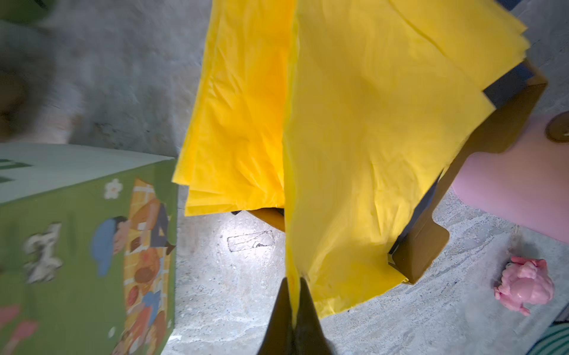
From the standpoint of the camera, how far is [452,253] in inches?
10.39

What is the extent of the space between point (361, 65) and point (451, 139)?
10.2 cm

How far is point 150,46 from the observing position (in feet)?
0.63

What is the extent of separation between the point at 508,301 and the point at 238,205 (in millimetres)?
361

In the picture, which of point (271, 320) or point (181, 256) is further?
point (181, 256)

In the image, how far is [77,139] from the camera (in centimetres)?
20.2

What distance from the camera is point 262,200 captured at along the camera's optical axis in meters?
0.15

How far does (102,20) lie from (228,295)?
0.30 m

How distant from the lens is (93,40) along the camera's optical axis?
0.19 m

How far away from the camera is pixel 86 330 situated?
124 millimetres

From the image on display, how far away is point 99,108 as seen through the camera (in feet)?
0.65

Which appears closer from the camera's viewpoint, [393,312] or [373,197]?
[373,197]

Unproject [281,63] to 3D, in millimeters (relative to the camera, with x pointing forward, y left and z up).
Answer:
(132, 7, 68)

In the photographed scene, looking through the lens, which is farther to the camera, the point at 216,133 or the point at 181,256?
the point at 181,256

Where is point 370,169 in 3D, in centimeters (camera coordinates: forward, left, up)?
(17.9, -6.9, 0.4)

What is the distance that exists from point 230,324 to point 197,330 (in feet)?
0.14

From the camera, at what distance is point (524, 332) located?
0.992 ft
